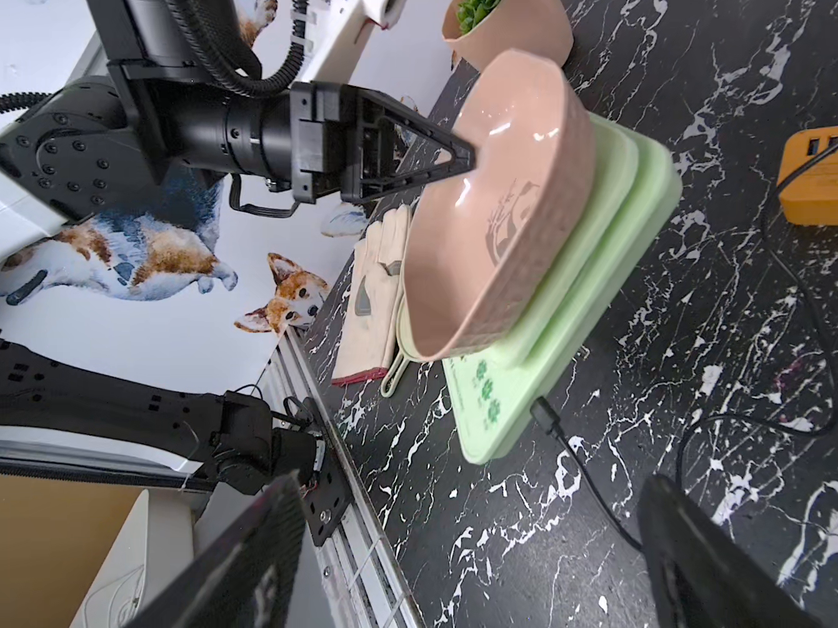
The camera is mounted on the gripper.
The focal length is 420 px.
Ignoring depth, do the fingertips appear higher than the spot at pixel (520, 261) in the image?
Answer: no
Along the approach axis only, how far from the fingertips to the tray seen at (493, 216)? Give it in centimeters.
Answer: 19.3 cm
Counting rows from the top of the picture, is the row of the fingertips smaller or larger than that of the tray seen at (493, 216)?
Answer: larger
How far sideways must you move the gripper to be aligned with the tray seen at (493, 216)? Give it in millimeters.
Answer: right: 12 mm
